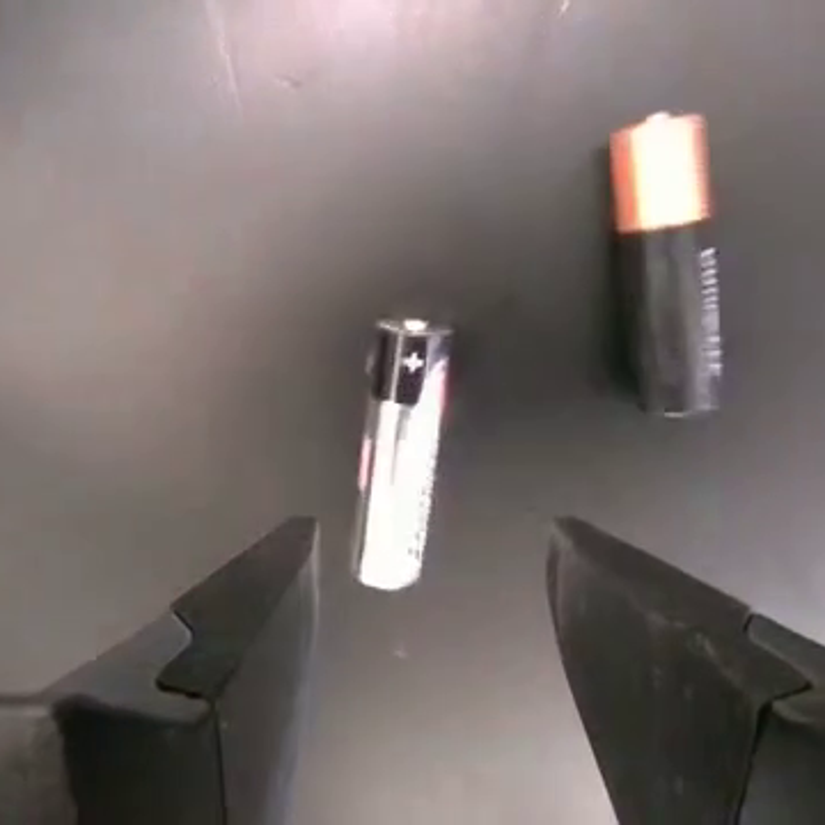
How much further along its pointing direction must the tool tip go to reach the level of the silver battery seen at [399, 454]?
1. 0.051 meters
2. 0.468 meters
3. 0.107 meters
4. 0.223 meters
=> 1.
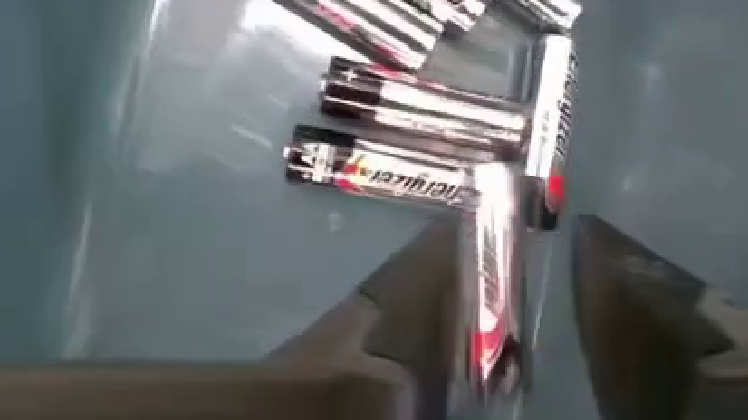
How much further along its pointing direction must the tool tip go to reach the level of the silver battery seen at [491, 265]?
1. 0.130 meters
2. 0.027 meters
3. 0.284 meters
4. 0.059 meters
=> 2.
